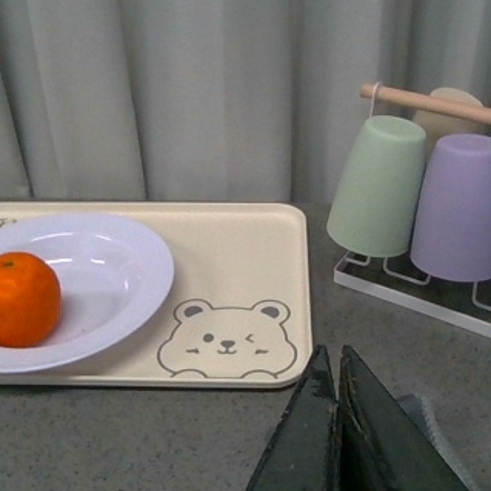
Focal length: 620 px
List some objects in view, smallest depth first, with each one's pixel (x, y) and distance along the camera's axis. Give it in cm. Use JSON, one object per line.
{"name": "plastic cup", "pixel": [373, 208], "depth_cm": 53.0}
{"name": "plastic cup", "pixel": [436, 126], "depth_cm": 54.3}

